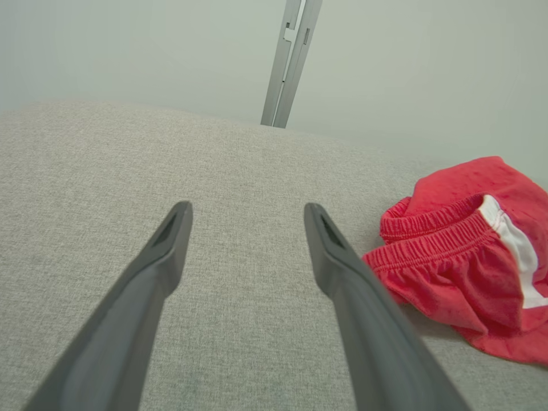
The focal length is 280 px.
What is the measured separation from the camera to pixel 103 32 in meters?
0.61

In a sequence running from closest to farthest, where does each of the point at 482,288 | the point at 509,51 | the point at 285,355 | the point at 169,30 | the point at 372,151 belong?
the point at 285,355, the point at 482,288, the point at 372,151, the point at 169,30, the point at 509,51

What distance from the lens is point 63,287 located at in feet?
0.55

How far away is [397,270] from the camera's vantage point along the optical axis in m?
0.20

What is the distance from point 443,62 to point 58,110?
0.85 meters

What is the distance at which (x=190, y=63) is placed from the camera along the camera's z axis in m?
0.67

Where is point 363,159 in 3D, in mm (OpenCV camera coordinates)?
(132, -69, 426)

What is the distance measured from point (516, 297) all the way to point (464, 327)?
41mm

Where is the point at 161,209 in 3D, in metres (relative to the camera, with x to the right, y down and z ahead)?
(-0.101, 0.004, 0.240)

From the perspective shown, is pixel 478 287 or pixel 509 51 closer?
pixel 478 287

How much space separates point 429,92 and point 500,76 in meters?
0.18

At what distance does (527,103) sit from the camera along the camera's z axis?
80.5 centimetres

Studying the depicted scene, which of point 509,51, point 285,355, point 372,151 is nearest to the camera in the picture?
point 285,355

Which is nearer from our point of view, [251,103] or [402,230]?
[402,230]

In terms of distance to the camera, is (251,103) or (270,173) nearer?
(270,173)

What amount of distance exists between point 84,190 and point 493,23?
3.005 feet

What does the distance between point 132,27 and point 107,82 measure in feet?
0.53

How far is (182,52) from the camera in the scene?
651 mm

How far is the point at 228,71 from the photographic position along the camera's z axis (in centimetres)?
68.9

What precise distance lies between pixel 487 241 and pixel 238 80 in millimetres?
659

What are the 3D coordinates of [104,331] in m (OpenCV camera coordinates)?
(-0.036, 0.027, 0.056)

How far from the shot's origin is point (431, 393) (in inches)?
2.18

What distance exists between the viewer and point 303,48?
0.67 metres
